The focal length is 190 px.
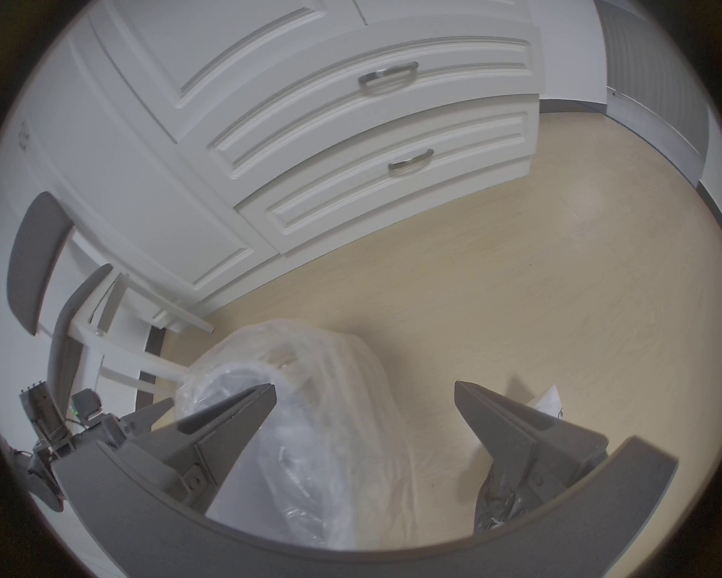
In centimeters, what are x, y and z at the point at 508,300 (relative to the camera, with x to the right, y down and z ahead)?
(28.0, 2.0, 31.7)

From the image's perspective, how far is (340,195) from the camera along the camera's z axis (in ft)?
1.38

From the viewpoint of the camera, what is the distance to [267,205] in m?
0.39

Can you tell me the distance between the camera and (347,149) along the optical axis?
13.20 inches

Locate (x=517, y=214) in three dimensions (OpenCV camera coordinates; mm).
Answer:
(398, -192, 397)

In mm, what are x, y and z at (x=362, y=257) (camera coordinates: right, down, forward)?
(4, -84, 509)

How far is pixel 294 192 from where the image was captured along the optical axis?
15.19 inches

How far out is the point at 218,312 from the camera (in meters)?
0.65

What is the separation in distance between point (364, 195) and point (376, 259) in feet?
0.51

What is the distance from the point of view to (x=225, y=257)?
0.48 m

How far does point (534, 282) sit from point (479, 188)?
31.6 cm

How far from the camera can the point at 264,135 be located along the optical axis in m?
0.27

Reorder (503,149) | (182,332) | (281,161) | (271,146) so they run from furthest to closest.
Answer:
(182,332) > (503,149) > (281,161) > (271,146)

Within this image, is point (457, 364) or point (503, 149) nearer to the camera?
point (457, 364)

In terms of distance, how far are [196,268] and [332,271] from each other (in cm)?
41.9

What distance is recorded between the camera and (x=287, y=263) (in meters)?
0.56

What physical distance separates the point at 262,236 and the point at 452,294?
0.47 metres

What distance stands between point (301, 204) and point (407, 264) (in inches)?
11.01

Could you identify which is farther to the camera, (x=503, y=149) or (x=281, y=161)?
(x=503, y=149)

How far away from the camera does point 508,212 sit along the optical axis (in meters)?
0.41

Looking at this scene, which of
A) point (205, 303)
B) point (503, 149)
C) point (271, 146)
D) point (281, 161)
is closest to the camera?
point (271, 146)

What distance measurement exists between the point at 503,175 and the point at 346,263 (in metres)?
0.53

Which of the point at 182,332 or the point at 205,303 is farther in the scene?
the point at 182,332
